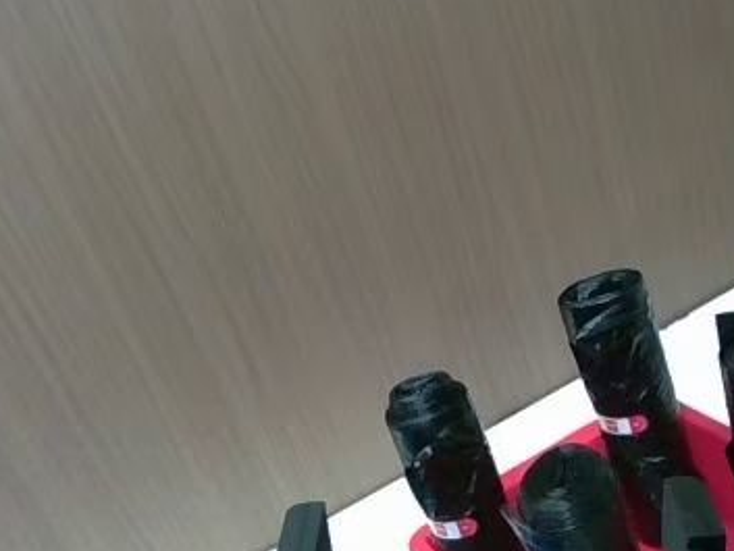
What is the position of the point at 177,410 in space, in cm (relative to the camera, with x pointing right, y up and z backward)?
(-12.4, -8.9, -56.4)

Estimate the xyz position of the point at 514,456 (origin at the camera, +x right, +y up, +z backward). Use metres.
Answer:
(0.111, -0.135, -0.608)

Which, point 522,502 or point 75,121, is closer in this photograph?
point 522,502

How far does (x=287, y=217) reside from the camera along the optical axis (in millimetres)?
561

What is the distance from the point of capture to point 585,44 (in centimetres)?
60.9

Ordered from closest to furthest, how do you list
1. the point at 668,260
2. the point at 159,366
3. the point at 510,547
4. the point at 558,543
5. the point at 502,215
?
1. the point at 558,543
2. the point at 510,547
3. the point at 159,366
4. the point at 502,215
5. the point at 668,260

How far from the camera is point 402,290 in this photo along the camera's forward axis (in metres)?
0.601

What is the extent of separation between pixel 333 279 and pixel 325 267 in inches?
0.44

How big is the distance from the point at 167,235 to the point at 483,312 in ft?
0.789

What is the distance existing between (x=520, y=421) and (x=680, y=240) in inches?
8.30

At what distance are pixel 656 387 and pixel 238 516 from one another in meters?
0.317

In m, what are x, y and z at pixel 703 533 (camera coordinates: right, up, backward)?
(0.068, -0.053, -0.161)

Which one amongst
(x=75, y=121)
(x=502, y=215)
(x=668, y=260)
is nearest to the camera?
(x=75, y=121)

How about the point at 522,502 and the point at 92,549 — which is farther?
the point at 92,549

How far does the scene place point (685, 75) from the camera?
647 millimetres

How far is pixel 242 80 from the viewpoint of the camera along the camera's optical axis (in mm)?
532

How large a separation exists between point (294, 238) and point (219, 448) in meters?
0.153

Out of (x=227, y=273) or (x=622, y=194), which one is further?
(x=622, y=194)

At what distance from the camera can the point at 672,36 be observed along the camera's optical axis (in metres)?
0.634

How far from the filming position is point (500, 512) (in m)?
0.408

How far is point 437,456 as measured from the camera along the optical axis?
0.384 metres

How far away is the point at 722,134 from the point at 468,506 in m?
0.444

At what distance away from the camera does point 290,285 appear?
572 millimetres
